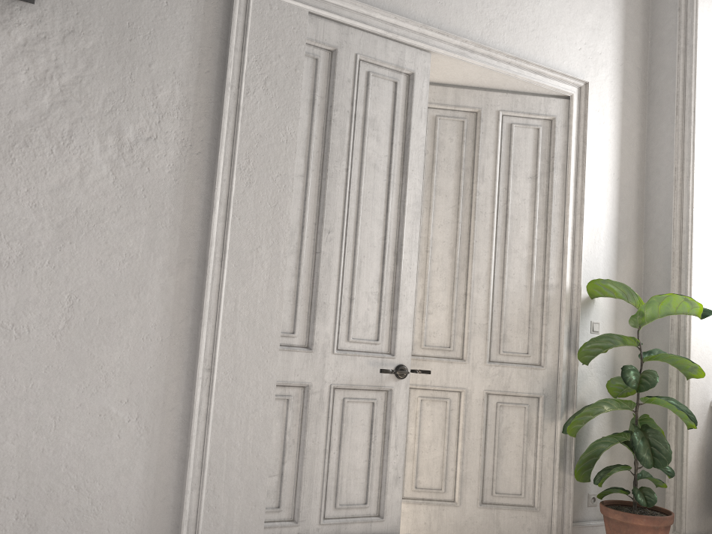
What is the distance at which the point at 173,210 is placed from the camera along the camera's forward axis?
10.1ft

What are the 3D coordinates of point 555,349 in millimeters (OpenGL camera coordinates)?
(1239, -515, -4143)

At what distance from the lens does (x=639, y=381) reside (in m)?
3.72

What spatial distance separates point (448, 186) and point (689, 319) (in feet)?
5.64

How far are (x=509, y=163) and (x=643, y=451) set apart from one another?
1883mm

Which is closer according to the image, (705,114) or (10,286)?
(10,286)

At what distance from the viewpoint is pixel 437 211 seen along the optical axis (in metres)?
4.20

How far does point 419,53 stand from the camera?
3.82 meters

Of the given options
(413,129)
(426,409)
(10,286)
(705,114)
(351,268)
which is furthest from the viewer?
(705,114)

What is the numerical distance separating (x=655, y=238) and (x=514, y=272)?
107cm

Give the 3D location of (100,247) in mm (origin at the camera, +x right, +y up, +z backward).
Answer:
(-1119, 84, -2904)

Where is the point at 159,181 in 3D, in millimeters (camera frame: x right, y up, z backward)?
(-903, 394, -3048)

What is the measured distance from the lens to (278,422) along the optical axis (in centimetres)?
327

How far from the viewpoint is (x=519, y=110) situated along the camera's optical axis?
4309mm

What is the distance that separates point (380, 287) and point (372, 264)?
0.13m

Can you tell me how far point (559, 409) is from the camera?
4088 mm

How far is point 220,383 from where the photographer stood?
311 centimetres

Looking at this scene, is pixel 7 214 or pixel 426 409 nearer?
pixel 7 214

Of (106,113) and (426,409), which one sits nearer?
(106,113)

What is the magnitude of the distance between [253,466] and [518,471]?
1763 millimetres

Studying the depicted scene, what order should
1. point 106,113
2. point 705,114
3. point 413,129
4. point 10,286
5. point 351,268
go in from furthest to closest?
point 705,114, point 413,129, point 351,268, point 106,113, point 10,286

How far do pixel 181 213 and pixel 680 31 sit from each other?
139 inches

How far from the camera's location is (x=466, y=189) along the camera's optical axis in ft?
13.9
